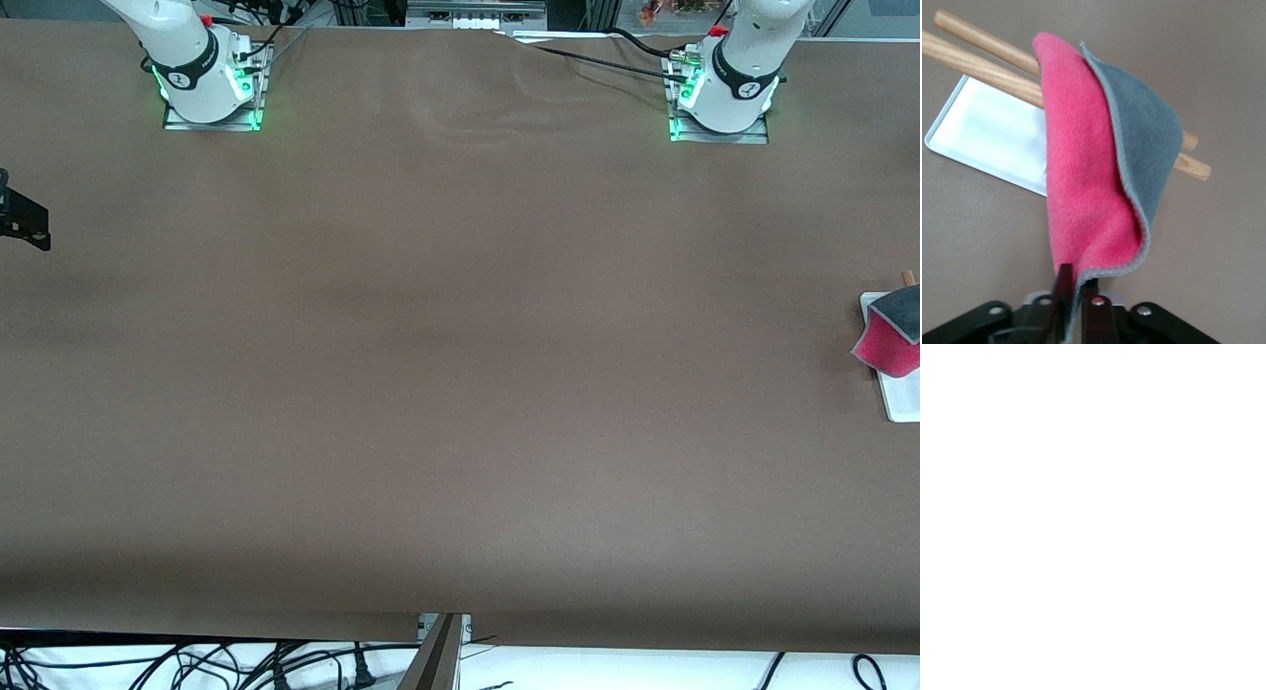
the towel seen at 1094,180 camera range: 0.158 meters
camera range to pixel 1148,174: 0.159 meters
3D distance between the towel seen at 1094,180 and pixel 1055,330: 0.079 meters
Euclidean distance pixel 1241,231 to pixel 959,117: 0.374 meters
